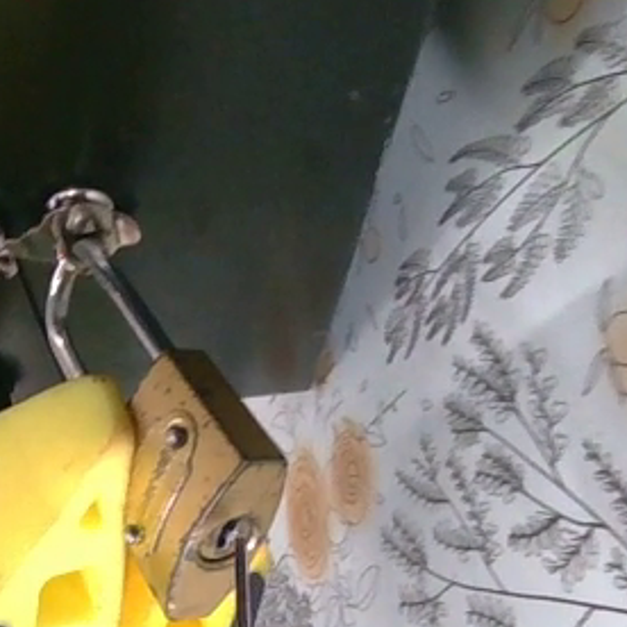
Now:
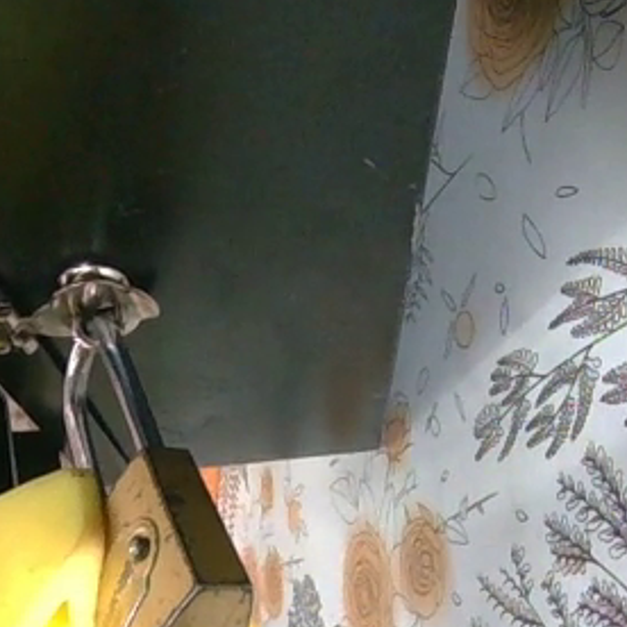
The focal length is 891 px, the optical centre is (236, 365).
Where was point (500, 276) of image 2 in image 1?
[398, 187]
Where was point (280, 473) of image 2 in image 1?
hidden
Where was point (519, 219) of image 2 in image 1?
[409, 131]
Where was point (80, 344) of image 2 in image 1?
moved
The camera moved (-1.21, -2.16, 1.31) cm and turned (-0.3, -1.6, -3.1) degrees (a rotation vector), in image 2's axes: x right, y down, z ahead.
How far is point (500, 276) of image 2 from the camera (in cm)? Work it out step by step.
In image 1: (398, 187)
Lens distortion: small
With the camera's turn undone = (398, 187) rotated by (0.3, 1.6, 3.1) degrees = (434, 191)
Parallax in y = 191 - 276 = -85 px
Pixels from centre = 191 - 365 = -174 px
Depth = (focal length * move down - pixels from centre * move ahead) / parallax = (891 * (-2.16) - (-174) * 1.31) / (-85) = (-1924.56 - (-227.94)) / (-85) = -1696.62 / (-85) = 20.0 cm
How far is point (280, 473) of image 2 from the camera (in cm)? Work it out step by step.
In image 1: hidden, so can't triangulate
Depth by eye: about 36.8 cm
